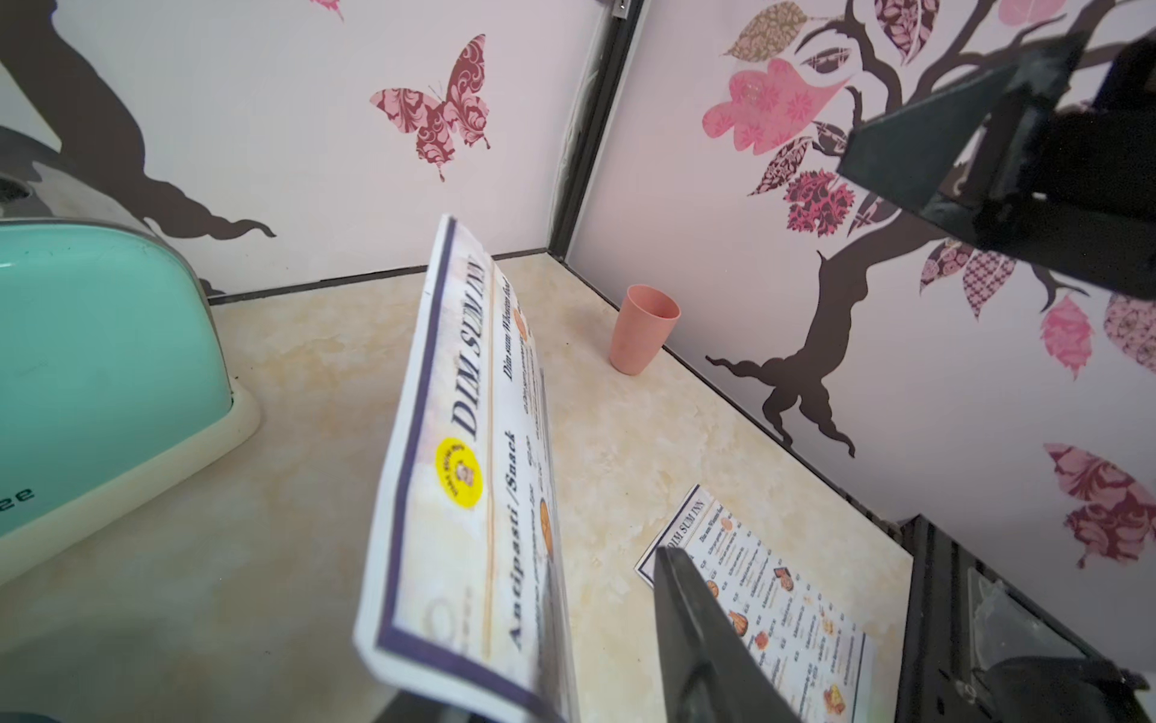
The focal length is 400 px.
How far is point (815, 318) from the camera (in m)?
0.585
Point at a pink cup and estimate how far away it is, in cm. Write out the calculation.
Location: (648, 325)
Edge pixels: (619, 371), (659, 291)
Span in the image = sqrt((659 - 619)**2 + (371 - 291)**2) = 89 px
Physical span ~ 12.1 cm
Depth = focal length * physical span / span in the image = 400 * 12.1 / 89 = 54.4 cm
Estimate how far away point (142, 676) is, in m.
0.228
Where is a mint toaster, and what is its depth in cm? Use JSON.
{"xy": [122, 405], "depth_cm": 24.6}
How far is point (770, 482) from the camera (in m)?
0.522
